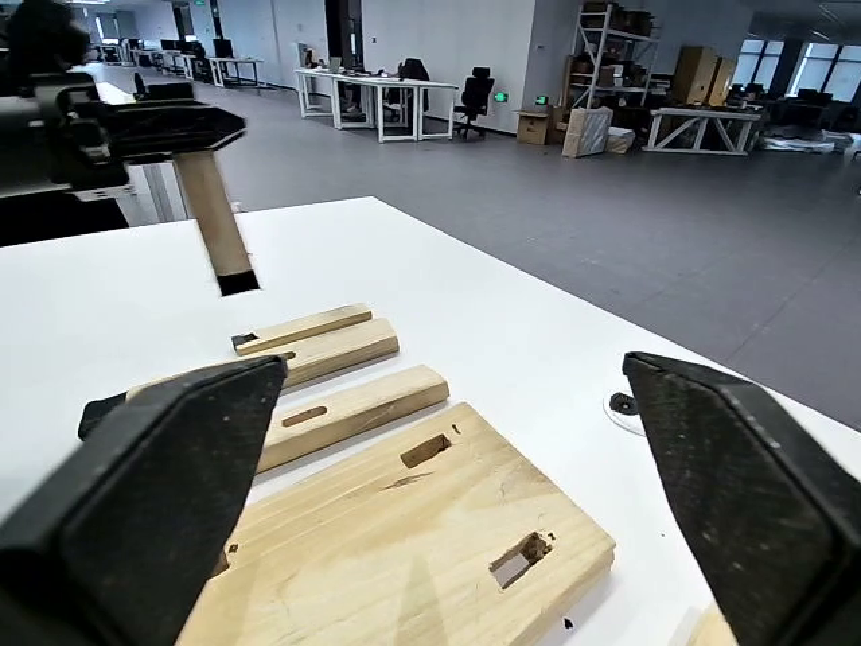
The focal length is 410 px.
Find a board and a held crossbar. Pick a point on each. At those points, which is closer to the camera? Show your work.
Board: pixel (404, 539), depth ≈ 22.0 cm
Held crossbar: pixel (215, 221), depth ≈ 26.9 cm
Compare the depths: 22.0 < 26.9
Closer to the camera: board
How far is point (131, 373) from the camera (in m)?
0.360
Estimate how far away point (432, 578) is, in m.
0.203
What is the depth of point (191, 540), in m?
0.064
